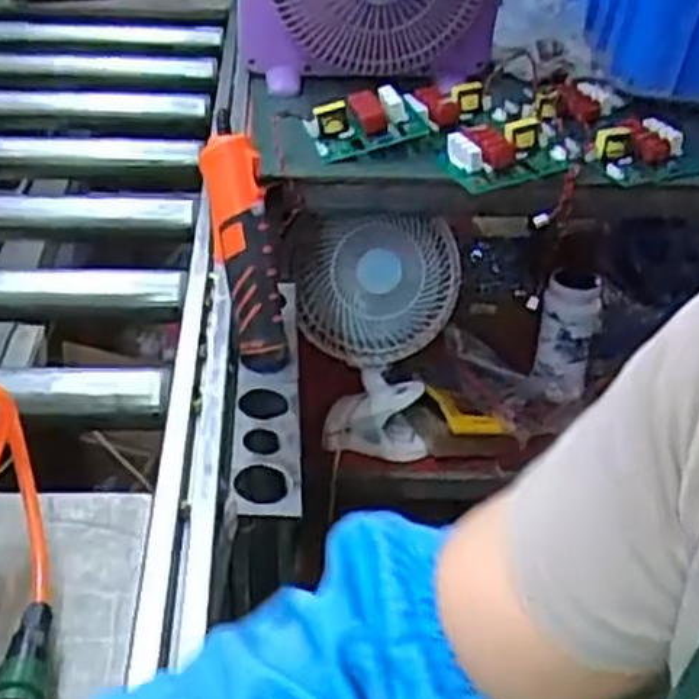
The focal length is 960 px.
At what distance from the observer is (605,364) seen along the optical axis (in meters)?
1.400

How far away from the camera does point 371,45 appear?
1.095 metres

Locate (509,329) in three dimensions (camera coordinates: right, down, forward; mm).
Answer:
(236, -30, 1433)

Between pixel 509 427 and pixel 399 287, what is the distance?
0.230m

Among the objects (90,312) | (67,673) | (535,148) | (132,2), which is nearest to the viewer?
(67,673)

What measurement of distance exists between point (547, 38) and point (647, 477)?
3.476ft

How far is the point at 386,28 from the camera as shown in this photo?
1084mm

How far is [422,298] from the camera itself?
1127mm

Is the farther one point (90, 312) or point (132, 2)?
point (132, 2)

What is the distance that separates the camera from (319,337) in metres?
1.144

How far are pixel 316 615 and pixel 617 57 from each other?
0.965 meters

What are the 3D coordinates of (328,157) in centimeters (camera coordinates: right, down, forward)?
(-2.2, -19.9, 98.8)

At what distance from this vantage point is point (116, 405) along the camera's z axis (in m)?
0.751

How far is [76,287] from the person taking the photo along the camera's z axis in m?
0.853

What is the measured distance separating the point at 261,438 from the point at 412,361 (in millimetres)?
531

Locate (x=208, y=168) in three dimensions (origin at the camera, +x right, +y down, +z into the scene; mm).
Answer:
(-111, -142, 747)

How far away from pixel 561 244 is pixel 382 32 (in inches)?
20.00

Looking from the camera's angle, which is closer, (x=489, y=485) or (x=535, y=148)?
(x=535, y=148)

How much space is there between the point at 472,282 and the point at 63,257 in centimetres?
68.2

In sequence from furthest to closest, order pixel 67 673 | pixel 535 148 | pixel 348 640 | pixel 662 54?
1. pixel 662 54
2. pixel 535 148
3. pixel 67 673
4. pixel 348 640

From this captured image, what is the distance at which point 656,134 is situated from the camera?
101.7cm

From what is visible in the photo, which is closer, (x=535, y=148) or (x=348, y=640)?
(x=348, y=640)

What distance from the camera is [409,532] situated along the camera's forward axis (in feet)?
1.257
